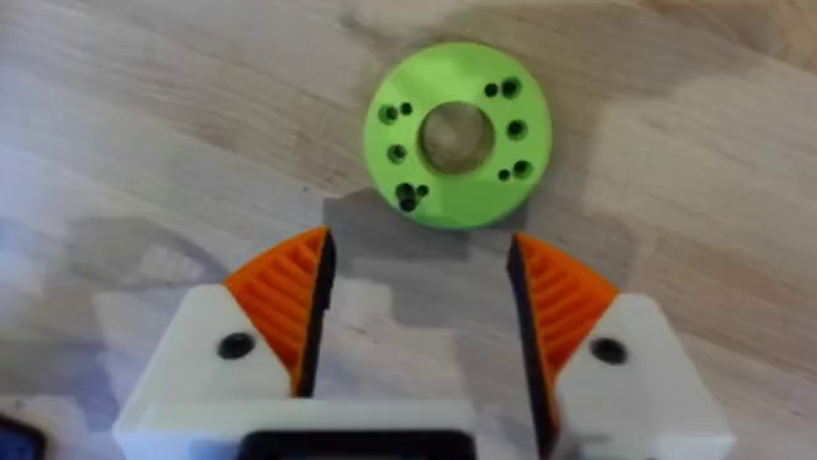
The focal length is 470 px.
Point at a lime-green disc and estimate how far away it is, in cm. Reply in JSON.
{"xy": [455, 72], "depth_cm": 21.4}
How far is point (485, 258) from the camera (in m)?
0.257
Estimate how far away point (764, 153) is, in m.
0.229
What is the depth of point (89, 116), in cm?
25.6
